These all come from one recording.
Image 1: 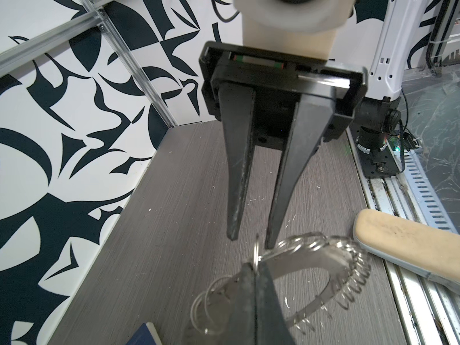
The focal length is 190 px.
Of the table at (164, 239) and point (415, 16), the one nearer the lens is point (415, 16).
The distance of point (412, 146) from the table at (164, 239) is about 66 cm.
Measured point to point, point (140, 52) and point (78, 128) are 35 cm apart.
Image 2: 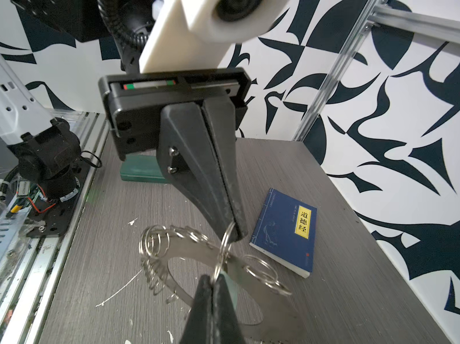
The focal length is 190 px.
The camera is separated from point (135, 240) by 36 cm.
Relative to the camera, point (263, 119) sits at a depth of 78 cm.
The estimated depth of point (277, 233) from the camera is 45 cm.
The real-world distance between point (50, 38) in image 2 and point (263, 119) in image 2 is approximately 68 cm.
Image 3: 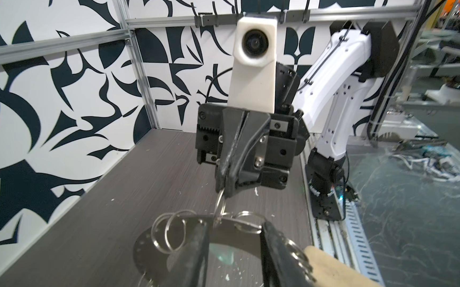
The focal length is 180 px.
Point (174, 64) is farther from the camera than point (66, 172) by 19 cm.
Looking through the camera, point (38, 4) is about 46 cm away.
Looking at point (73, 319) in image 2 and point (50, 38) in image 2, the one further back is point (50, 38) in image 2.
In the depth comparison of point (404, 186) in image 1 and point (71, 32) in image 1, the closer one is point (404, 186) in image 1.
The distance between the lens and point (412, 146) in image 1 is 42 cm.
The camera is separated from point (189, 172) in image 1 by 67 cm.
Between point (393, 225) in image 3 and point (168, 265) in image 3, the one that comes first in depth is point (168, 265) in image 3.
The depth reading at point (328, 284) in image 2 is 42 cm.
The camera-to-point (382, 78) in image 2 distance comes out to 58 cm.
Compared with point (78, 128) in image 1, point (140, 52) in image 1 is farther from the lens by 14 cm.
